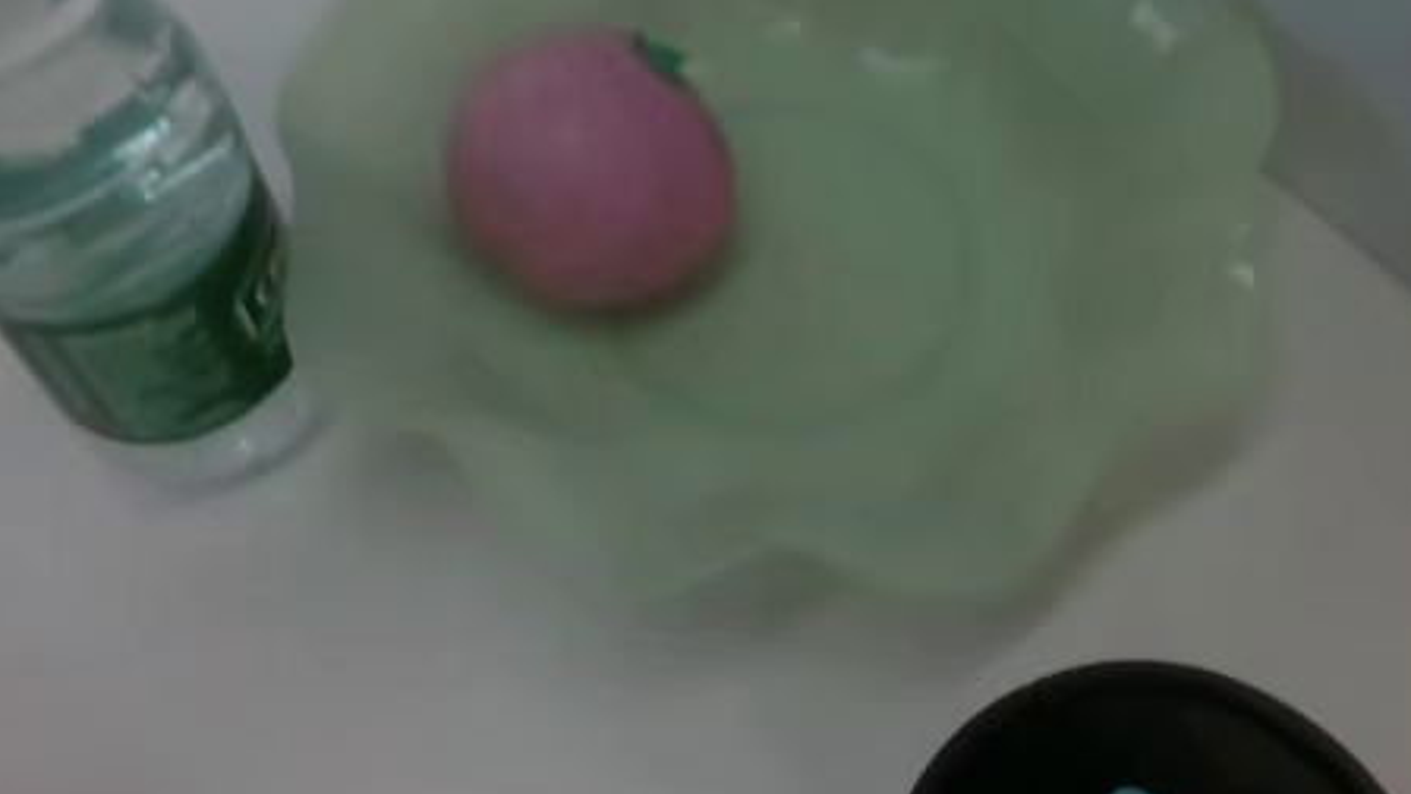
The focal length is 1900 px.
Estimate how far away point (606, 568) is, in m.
0.402
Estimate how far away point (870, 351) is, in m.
0.444
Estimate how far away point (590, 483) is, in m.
0.397
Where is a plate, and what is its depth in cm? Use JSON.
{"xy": [1053, 209], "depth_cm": 46.0}
